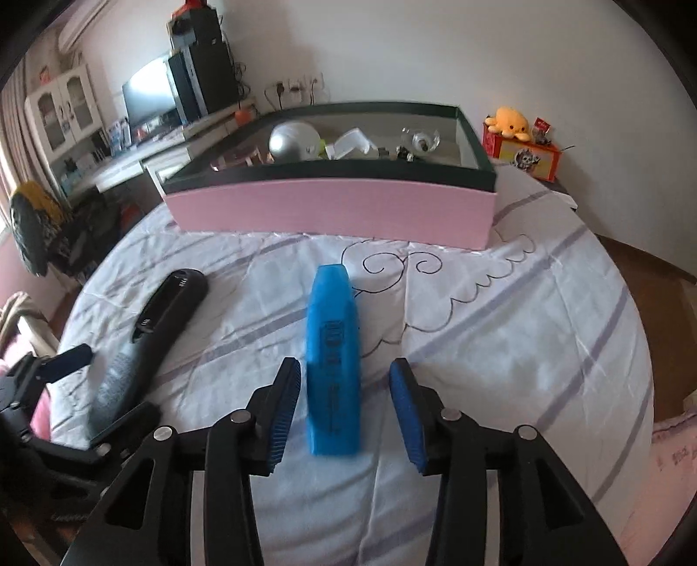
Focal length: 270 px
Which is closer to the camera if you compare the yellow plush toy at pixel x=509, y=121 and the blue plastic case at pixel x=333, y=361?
The blue plastic case.
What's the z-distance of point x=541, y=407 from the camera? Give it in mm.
94 mm.
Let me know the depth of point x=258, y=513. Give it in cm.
8.3 cm.
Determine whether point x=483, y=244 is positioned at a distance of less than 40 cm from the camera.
Yep.
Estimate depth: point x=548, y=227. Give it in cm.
17.3 cm.
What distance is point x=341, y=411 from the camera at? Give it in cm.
10.3 cm.
